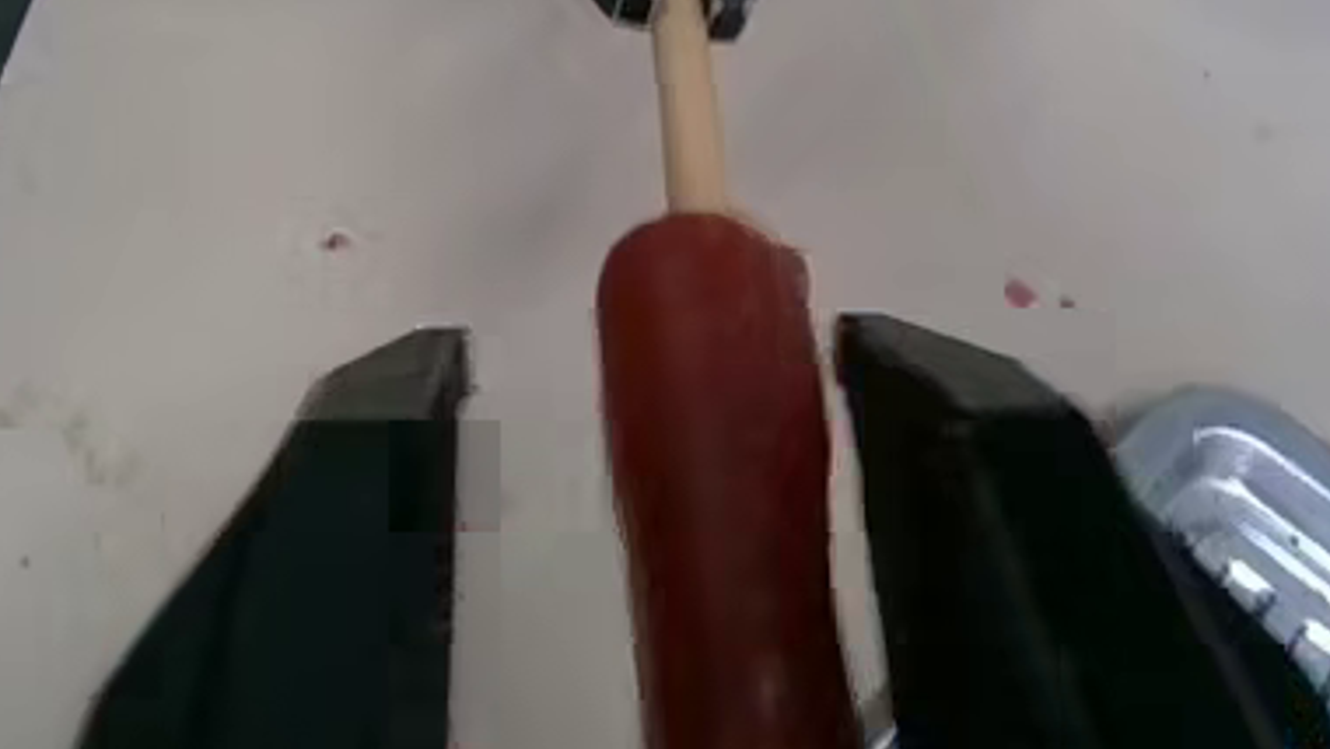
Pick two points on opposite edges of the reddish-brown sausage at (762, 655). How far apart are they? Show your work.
Physical size ≈ 1.3 cm
Edge pixels: (639, 668), (837, 648)
Size in pixels = √((837 − 639)² + (668 − 648)²) = 199 px
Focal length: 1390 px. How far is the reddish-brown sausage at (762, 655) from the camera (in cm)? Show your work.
Distance from the camera = focal length × physical size / size in pixels = 1390 × 1.3 / 199 = 9.1 cm
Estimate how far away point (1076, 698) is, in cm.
6.4
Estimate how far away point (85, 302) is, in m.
0.194
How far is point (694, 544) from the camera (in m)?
0.091
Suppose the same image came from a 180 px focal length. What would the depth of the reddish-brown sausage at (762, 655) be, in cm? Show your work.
Distance from the camera = focal length × physical size / size in pixels = 180 × 1.3 / 199 = 1.2 cm
